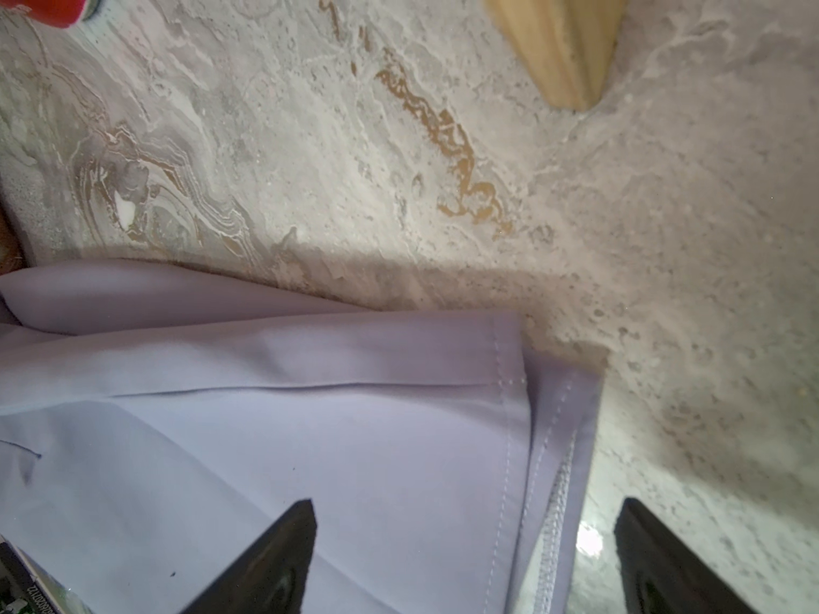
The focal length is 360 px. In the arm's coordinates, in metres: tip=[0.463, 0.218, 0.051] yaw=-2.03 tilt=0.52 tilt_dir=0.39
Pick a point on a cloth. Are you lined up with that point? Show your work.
Cloth: at (296, 412)
Where the gripper would land: (501, 457)
Error right in the picture ≈ -0.094 m
Error up in the picture ≈ 0.001 m
Picture right, in the arm's axes = (cos(yaw), sin(yaw)) = (cos(-2.03), sin(-2.03)) = (-0.443, -0.896)
Picture up, in the arm's axes = (-sin(yaw), cos(yaw)) = (0.896, -0.443)
Move = error right × picture right + error up × picture up = -0.094 × (-0.443, -0.896) + 0.001 × (0.896, -0.443) = (0.043, 0.084) m
Goal = tip + move = (0.463, 0.218) + (0.043, 0.084) = (0.506, 0.302) m
Length of the move = √(0.043² + 0.084²) = 0.094 m
Lined up (within 0.02 m)? 0.094 ≥ 0.02, so no
